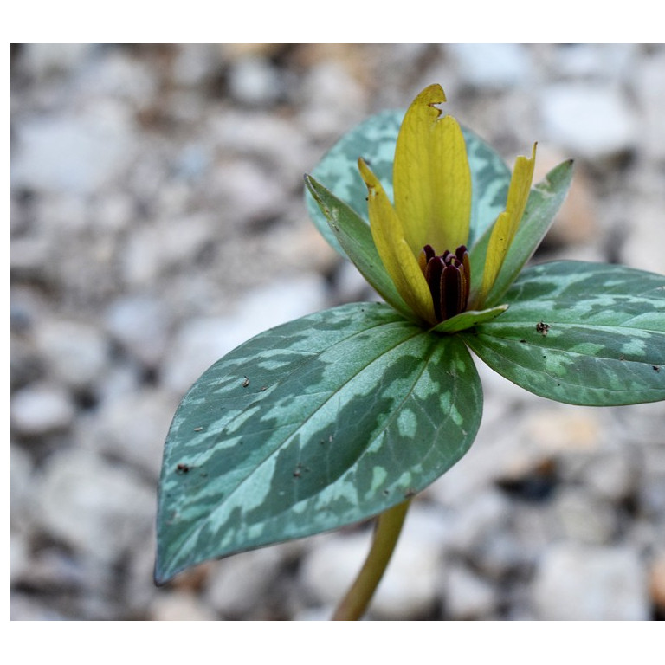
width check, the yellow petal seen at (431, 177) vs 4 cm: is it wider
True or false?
False
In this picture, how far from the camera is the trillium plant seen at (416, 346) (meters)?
0.252 m
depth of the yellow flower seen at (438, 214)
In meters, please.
0.261 m
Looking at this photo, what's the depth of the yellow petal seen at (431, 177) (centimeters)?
25.6 cm
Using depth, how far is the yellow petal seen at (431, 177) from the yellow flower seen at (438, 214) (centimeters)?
0.9 cm
